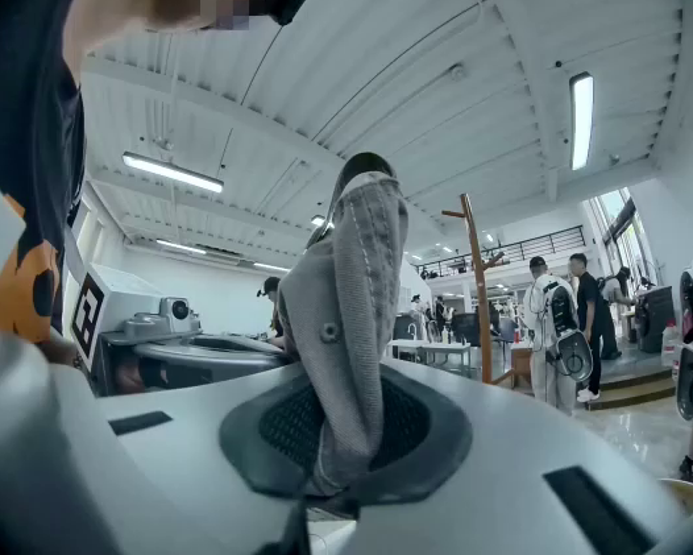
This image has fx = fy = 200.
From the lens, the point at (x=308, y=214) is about 3.20 metres away.
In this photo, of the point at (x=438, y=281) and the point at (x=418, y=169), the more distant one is the point at (x=438, y=281).
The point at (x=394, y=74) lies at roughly 0.99 metres from the camera.
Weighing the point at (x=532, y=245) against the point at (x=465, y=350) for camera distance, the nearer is the point at (x=465, y=350).
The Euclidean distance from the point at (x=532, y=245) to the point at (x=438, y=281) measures 4.14 metres.
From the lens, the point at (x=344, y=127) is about 1.52 metres away.
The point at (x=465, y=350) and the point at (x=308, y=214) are 3.28 metres apart.
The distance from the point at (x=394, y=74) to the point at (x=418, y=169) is 1.17 metres.
